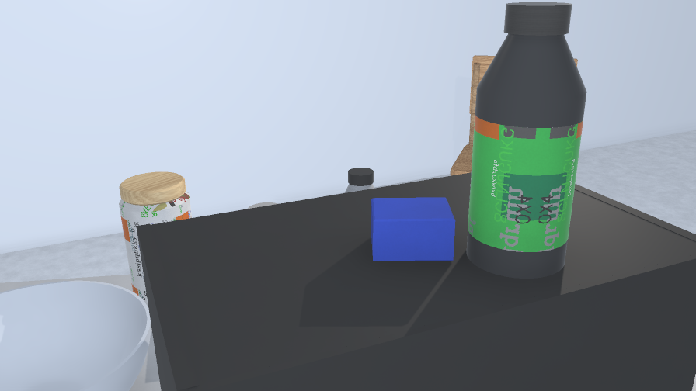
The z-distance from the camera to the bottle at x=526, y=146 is 28 centimetres.
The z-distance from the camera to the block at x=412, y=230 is 32 centimetres.
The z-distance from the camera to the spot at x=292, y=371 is 24 centimetres.
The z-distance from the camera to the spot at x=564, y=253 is 31 centimetres.
